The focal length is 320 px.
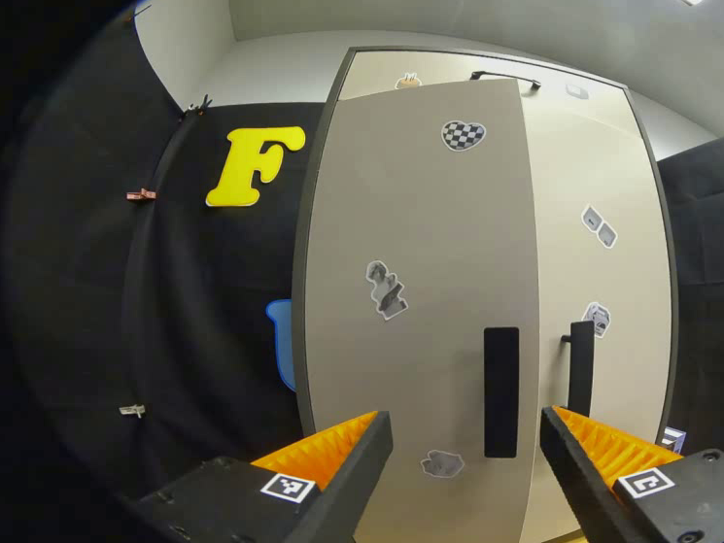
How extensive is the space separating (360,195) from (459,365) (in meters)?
0.205

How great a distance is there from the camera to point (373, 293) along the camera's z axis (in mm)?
285

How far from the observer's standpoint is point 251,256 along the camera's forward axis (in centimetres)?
85.5

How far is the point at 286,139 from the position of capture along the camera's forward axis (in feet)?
3.041

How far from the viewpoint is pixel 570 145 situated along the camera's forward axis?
35.1cm

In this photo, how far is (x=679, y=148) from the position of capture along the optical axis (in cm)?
113.0

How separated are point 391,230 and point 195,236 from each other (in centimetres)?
78.7

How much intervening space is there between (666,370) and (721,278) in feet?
3.747

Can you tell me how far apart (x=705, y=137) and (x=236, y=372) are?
12.040ft

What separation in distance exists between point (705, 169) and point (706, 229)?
13.86 inches

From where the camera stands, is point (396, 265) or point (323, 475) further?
point (396, 265)

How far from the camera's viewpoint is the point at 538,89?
0.378 m

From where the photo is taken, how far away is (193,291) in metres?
0.821

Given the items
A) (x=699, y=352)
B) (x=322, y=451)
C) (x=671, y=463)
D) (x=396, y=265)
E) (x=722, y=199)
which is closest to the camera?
(x=671, y=463)

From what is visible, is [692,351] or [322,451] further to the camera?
[692,351]

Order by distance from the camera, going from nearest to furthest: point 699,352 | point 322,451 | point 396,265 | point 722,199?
1. point 322,451
2. point 396,265
3. point 722,199
4. point 699,352

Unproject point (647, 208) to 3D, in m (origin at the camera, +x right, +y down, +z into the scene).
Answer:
(0.427, -0.116, 0.317)

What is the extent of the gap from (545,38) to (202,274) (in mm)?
1948

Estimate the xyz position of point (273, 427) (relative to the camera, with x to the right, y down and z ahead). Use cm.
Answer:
(-29.4, 49.7, 78.0)

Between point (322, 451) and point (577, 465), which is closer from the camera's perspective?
point (577, 465)

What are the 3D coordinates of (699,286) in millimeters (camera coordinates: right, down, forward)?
(1473, 86, 768)

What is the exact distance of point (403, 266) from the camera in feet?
0.897

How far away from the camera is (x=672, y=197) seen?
895 mm
